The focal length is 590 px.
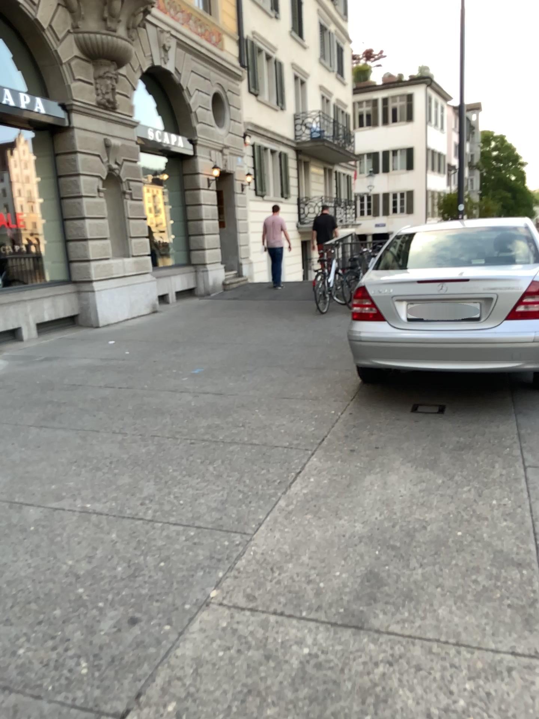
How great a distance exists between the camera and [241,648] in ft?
6.76

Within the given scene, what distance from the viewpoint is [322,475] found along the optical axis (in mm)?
3484

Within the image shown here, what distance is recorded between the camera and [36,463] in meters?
3.82

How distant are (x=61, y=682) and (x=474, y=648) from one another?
4.50 ft

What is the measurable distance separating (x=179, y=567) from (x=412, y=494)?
4.29ft

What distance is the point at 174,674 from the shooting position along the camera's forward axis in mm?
1959

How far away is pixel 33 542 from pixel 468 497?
2189 mm

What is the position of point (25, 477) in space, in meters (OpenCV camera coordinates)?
(-1.49, 0.73, 3.61)

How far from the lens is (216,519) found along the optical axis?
2.98m

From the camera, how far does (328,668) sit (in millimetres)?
1943

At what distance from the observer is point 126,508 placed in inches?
124

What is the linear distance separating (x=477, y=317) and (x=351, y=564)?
7.90ft

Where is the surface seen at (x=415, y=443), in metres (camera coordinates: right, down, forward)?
(0.95, 0.57, 3.91)

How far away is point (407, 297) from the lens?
4.42 meters

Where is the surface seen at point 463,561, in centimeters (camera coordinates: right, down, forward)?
(81, 86, 251)

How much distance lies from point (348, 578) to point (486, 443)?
5.97 ft

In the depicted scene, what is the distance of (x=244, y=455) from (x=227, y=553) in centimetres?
120

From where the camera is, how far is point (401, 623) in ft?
7.02
